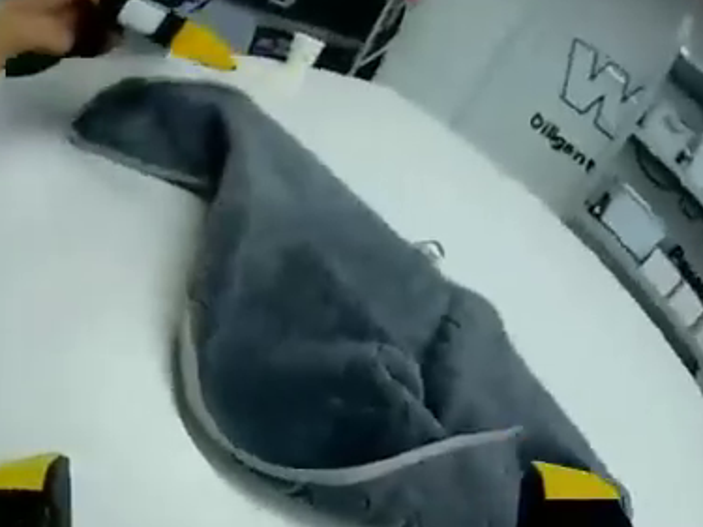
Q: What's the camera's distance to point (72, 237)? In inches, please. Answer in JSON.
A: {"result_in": 8}
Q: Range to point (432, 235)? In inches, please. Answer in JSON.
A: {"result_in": 18}
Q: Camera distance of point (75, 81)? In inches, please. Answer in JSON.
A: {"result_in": 14}
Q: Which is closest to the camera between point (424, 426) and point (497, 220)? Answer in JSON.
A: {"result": "point (424, 426)"}
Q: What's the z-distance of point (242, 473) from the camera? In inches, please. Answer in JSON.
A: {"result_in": 6}
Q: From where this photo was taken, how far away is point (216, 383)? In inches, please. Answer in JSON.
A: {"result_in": 7}
